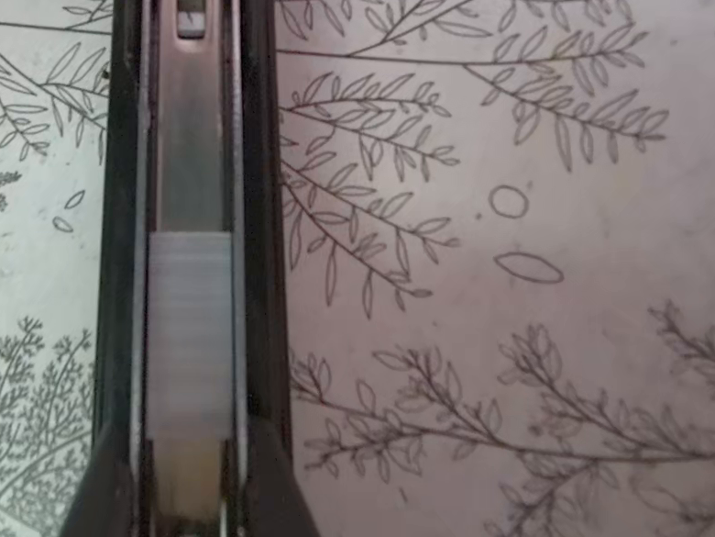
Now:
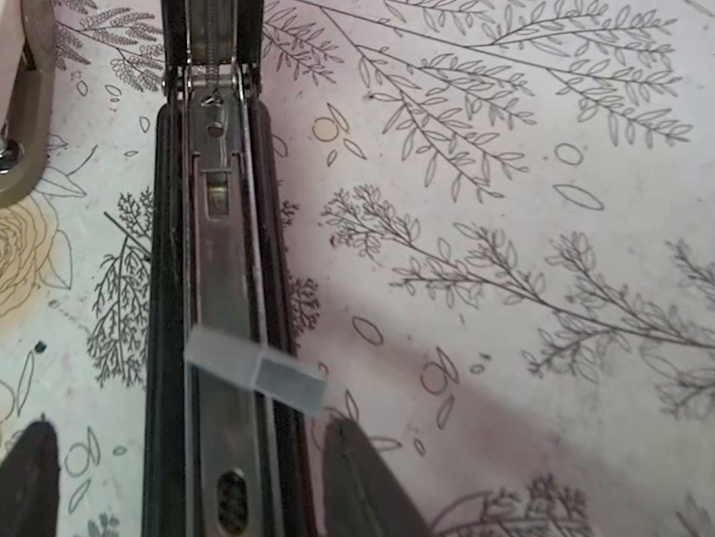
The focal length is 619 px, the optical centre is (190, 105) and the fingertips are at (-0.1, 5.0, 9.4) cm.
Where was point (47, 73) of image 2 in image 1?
out of view
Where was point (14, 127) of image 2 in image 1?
out of view
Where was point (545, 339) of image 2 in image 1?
[510, 498]
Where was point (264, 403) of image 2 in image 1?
out of view
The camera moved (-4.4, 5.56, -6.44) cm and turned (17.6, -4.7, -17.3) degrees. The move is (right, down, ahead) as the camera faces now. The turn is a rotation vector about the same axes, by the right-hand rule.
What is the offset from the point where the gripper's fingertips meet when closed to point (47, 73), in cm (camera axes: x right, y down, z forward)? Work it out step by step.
Match in image 1: out of view, so can't triangulate
Depth ~ 19.0 cm
Right of the camera = (x - centre x) * depth / focal length = (47 - 190) * 19.0 / 619 = -4.4 cm
Down from the camera = (y - centre y) * depth / focal length = (73 - 105) * 19.0 / 619 = -1.0 cm
From the fingertips = (right, down, depth) - fingertips = (-4.4, -1.0, 19.0) - (-0.1, 5.0, 9.4) = (-4.3, -6.0, 9.6) cm
Between the fingers? no
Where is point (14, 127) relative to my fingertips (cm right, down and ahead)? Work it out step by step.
Match in image 1: out of view, so can't triangulate
Depth ~ 17.9 cm
Right of the camera = (x - centre x) * depth / focal length = (14 - 190) * 17.9 / 619 = -5.1 cm
Down from the camera = (y - centre y) * depth / focal length = (127 - 105) * 17.9 / 619 = 0.6 cm
From the fingertips = (right, down, depth) - fingertips = (-5.1, 0.6, 17.9) - (-0.1, 5.0, 9.4) = (-5.0, -4.4, 8.5) cm
Between the fingers? no
